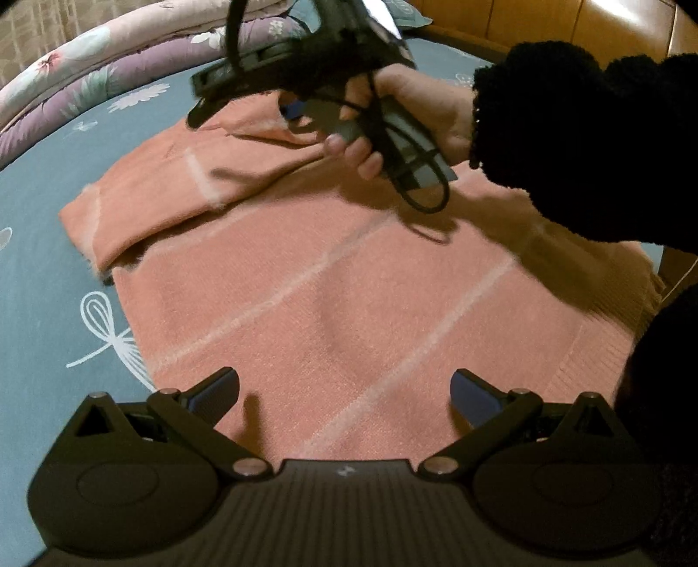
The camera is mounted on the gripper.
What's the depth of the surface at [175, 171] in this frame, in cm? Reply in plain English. Roughly 27.7 cm from the viewpoint.
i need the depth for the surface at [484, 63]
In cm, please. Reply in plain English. The camera is 67.7 cm from the surface at [484, 63].
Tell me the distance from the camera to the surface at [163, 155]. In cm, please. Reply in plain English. Depth: 30.7 cm.
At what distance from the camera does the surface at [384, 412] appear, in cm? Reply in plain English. The surface at [384, 412] sits about 16.0 cm away.
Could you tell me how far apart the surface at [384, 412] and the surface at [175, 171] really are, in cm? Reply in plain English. roughly 28.9 cm
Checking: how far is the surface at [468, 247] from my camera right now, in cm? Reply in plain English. Depth: 23.1 cm.
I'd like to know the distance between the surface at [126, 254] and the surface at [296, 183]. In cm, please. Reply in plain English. roughly 15.6 cm
